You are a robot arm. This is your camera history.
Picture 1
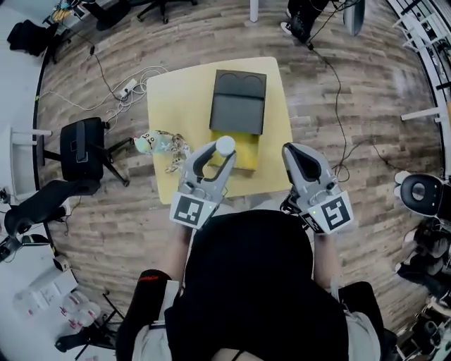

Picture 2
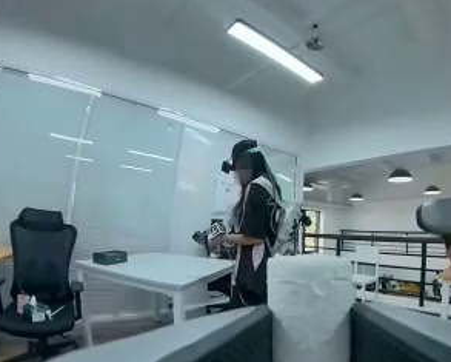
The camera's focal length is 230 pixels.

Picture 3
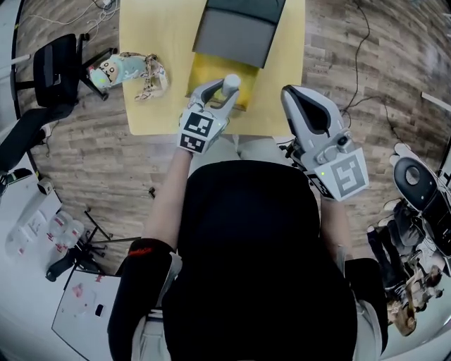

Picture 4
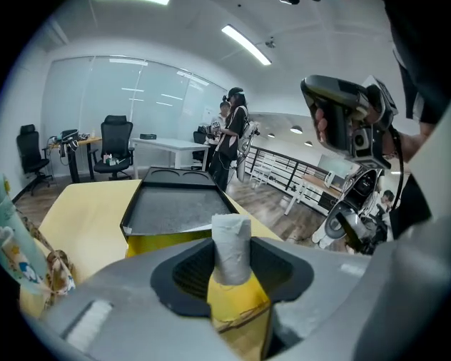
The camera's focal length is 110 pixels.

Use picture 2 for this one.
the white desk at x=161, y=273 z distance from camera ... 1.52 metres
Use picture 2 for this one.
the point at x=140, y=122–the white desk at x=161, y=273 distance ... 1.69 metres
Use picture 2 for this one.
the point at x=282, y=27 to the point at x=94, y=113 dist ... 2.23 metres
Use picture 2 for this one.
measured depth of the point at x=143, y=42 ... 2.64 metres
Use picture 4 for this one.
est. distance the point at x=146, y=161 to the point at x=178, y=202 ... 2.44 metres
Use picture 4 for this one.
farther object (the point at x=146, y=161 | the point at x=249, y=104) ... The point at x=249, y=104
